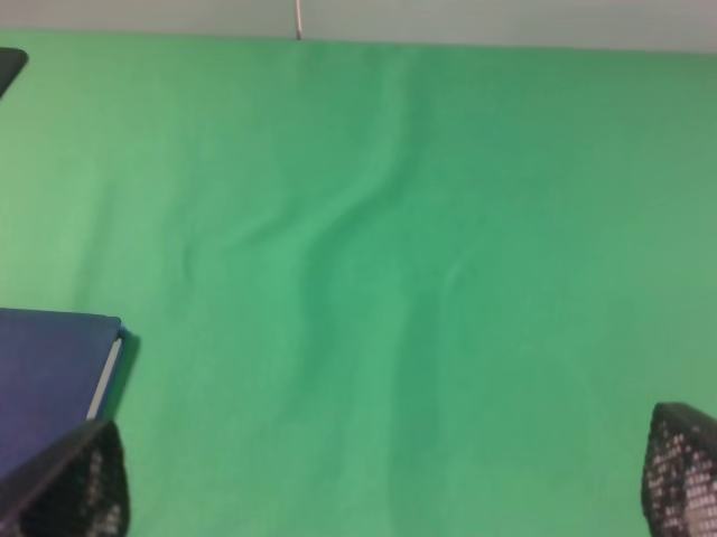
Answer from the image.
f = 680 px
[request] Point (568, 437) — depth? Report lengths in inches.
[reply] Approx. 15.7 inches
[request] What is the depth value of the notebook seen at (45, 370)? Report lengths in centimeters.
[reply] Approx. 40.5 centimeters
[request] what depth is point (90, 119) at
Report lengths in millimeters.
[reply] Approx. 578 millimeters
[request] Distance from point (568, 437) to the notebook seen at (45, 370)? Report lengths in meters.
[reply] Approx. 0.308 meters
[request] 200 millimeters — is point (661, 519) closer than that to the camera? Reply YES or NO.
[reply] YES
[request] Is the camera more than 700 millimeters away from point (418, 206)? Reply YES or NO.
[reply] NO
